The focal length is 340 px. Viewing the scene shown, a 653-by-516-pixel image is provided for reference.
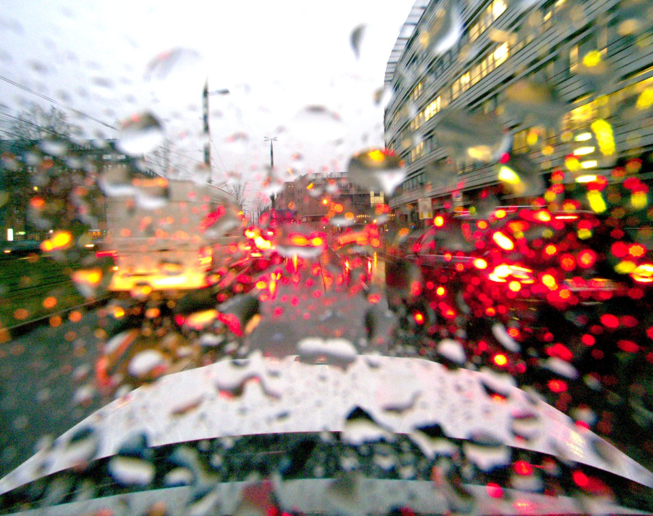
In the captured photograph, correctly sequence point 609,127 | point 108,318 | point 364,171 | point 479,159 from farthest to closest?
point 364,171
point 479,159
point 609,127
point 108,318

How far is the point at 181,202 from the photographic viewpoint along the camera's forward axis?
6.01 meters

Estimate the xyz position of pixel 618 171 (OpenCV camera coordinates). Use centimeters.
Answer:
(1139, -338, 1324)

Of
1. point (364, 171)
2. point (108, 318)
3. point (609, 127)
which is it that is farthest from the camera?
point (364, 171)

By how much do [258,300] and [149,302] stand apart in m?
8.07

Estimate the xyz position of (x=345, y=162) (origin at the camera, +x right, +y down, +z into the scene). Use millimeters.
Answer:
(2972, -15749, 54717)

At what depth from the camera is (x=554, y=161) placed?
45.9 feet

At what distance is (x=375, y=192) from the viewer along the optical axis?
5540 cm

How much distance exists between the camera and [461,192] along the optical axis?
23145 millimetres

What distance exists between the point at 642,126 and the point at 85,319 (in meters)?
18.2

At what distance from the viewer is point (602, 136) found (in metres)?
13.3

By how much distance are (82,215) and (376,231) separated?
5218 centimetres

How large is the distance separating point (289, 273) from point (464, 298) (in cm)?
2605

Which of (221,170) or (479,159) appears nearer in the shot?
(221,170)

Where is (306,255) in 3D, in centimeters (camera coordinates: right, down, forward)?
(-185, -27, 2971)

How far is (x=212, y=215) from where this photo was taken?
21.3ft

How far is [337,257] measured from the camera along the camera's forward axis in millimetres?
21875

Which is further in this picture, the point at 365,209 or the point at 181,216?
the point at 365,209

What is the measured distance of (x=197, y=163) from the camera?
19.7 feet

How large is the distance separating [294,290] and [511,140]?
802 inches

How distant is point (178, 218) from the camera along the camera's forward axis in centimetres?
600

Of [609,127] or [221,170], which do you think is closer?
[221,170]

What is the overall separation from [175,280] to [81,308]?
6.56 feet
